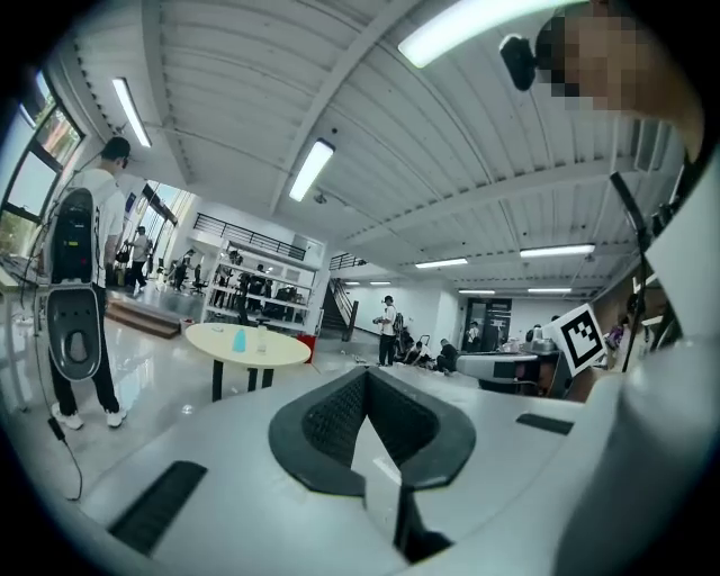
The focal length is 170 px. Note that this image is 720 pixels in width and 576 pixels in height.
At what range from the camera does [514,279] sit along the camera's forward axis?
3.986m

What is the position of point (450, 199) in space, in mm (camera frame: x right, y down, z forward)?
(1168, -1152, 1985)

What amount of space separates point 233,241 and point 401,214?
2.911 meters

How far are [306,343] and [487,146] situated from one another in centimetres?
373.8

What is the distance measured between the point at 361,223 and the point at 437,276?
3.223m

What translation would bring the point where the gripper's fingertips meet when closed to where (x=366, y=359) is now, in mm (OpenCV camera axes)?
(65, 1852, 4036)

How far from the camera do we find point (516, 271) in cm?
346.4

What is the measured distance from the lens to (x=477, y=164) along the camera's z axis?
1.374 m

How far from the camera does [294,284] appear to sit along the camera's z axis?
3122 millimetres

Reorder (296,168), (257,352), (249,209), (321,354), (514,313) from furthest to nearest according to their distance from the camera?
(514,313) → (321,354) → (249,209) → (296,168) → (257,352)

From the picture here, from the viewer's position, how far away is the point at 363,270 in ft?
19.508

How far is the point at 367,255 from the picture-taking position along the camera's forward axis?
4.576 meters

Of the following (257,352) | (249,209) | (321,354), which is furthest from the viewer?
(321,354)

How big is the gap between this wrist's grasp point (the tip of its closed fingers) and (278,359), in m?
1.102

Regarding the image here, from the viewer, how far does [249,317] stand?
2.509m

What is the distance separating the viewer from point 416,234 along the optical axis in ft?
10.488

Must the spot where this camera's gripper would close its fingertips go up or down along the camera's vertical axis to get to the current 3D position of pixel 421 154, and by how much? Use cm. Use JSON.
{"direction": "up", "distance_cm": 145.3}

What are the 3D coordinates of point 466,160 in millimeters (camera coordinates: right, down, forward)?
(1080, -1317, 1375)

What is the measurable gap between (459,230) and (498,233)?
2.258 ft

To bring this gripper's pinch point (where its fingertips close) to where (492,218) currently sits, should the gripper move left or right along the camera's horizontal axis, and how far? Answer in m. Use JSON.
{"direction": "right", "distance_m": 1.936}

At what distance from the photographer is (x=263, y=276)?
273.6cm

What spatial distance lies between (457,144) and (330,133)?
4.274 feet

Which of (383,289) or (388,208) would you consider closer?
(388,208)

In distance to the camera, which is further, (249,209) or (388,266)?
(388,266)

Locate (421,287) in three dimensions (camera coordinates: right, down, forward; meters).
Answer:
(1.949, 0.066, 5.526)

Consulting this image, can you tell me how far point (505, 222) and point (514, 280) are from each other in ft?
10.281

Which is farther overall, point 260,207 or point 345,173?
point 260,207
